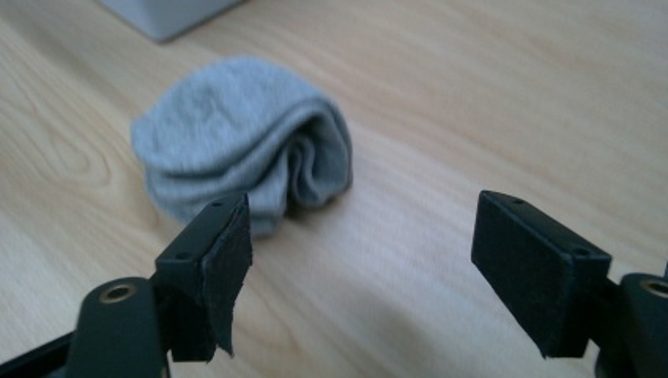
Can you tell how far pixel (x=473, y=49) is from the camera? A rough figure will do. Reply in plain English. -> About 0.22 m from the camera.
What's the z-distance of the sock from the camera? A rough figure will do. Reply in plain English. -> The camera is 0.12 m from the sock.
